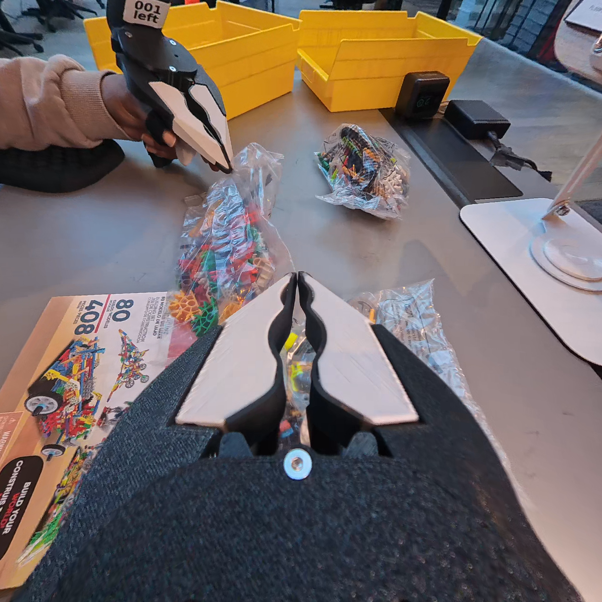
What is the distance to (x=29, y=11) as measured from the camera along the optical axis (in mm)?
3048

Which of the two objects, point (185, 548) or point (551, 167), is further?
point (551, 167)

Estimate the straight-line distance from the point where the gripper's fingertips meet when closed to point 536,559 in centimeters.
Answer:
13.0

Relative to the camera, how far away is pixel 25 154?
323mm

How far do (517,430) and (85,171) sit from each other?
0.526 m

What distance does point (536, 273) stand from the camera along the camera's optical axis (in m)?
0.275

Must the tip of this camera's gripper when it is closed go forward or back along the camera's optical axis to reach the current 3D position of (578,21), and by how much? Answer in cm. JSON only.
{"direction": "forward", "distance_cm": 6.5}

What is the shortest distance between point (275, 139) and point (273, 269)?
1.100 feet

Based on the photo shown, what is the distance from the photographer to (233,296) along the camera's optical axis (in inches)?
8.09

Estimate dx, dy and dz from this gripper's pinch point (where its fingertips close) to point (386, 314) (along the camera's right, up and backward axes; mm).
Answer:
(69, -25, -51)

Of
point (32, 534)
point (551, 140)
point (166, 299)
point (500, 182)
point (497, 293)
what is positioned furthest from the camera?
point (551, 140)

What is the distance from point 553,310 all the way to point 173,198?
0.440 m

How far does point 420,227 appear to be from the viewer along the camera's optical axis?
314 millimetres

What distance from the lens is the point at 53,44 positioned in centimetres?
266.1

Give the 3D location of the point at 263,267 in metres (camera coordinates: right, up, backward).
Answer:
(-0.029, 0.026, -0.195)

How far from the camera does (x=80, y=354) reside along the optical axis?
20.4 cm

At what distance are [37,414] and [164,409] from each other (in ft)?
0.641

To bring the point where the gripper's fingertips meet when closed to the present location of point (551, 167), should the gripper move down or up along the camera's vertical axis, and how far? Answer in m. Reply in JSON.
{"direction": "up", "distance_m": 0.927}

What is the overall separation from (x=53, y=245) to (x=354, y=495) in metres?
0.363

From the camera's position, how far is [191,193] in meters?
0.330

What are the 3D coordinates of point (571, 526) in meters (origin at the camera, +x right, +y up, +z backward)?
(0.171, -0.143, -0.160)

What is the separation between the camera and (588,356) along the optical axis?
22.2 centimetres

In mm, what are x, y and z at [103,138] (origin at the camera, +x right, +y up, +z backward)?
(-281, 230, -359)

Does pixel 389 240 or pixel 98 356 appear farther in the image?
pixel 389 240

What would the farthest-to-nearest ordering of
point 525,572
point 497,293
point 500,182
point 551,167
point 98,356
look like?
point 551,167, point 500,182, point 497,293, point 98,356, point 525,572

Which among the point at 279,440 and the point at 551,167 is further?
the point at 551,167

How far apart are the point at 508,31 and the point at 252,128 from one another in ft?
18.408
